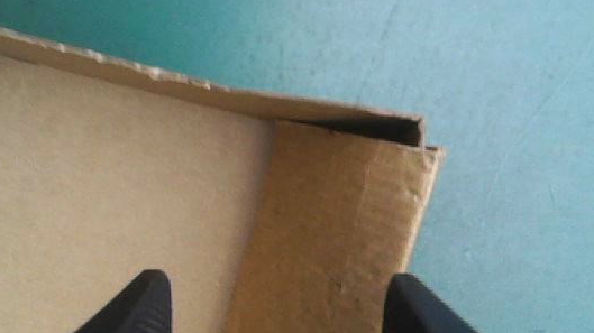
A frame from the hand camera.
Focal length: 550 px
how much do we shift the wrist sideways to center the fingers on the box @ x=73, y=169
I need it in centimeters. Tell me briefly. Something like 9.7 centimeters left.
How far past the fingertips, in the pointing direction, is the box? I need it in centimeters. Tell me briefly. 14.7 centimeters forward.
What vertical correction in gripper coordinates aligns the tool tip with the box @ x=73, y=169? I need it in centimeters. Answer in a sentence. You'd move 2.4 centimeters down.
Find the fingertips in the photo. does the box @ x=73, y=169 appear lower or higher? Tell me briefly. In the photo, the box @ x=73, y=169 appears higher than the fingertips.
